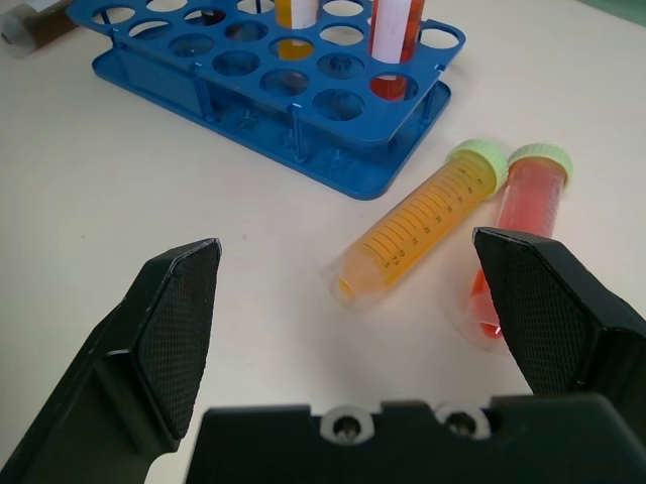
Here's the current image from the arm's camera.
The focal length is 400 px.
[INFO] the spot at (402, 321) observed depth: 0.20 m.
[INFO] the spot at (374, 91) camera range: 0.24 m.
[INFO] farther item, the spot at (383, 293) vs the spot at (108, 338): The spot at (383, 293).
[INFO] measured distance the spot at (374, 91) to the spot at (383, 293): 0.12 m.
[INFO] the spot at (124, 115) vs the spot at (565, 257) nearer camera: The spot at (565, 257).
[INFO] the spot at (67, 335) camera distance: 0.19 m.
